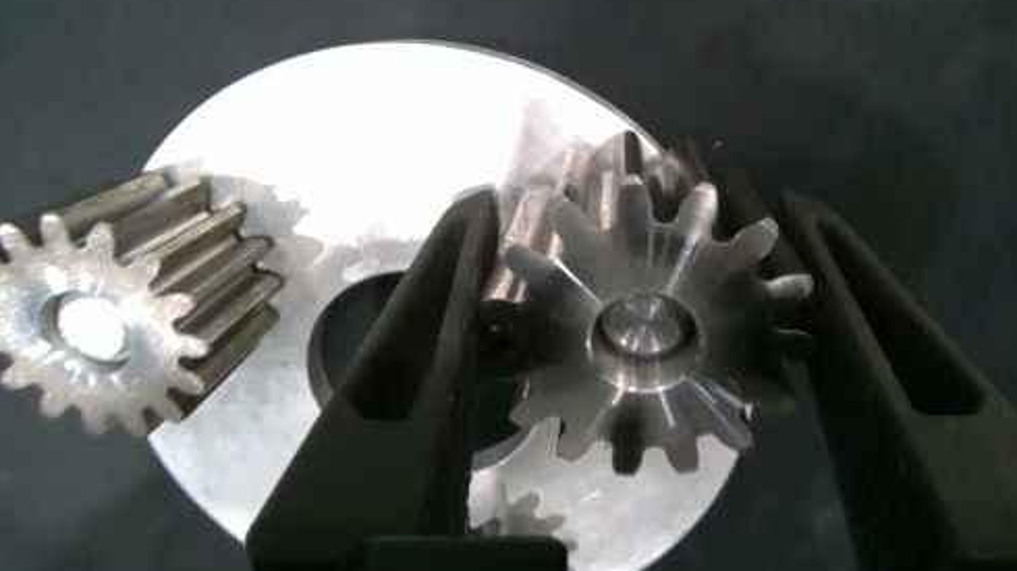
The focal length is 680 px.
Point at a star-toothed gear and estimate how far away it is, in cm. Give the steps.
Position in the image: (127, 297)
Edges: (88, 198), (166, 418)
Size in pixels = sqrt((166 - 88)**2 + (418 - 198)**2) = 233 px
Actual size ~ 4.0 cm
Depth = focal length * actual size / size in pixels = 680 * 4.0 / 233 = 11.7 cm
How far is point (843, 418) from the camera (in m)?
0.089
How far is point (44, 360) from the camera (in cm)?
11.5
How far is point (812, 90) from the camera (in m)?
0.121
